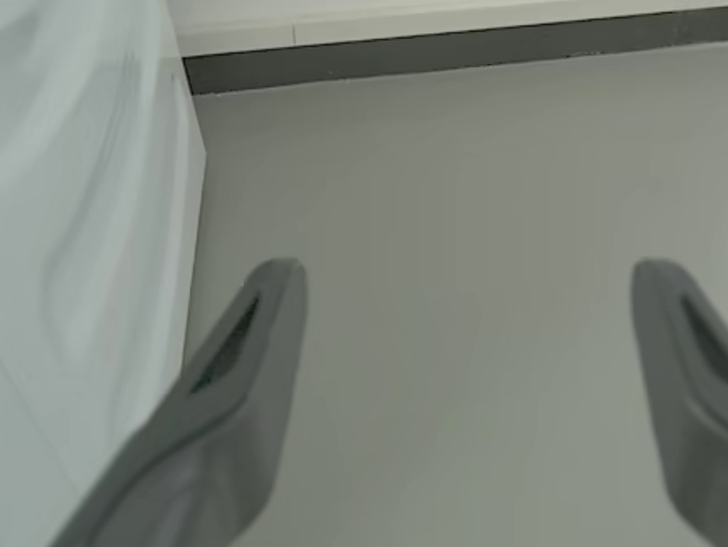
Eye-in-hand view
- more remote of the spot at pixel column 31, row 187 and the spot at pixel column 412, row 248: spot at pixel column 412, row 248
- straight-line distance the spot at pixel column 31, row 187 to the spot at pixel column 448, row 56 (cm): 58.7
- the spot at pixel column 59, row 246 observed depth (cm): 39.8
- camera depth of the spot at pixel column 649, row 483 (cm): 52.2
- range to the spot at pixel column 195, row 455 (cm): 8.3
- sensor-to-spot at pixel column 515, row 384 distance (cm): 59.1
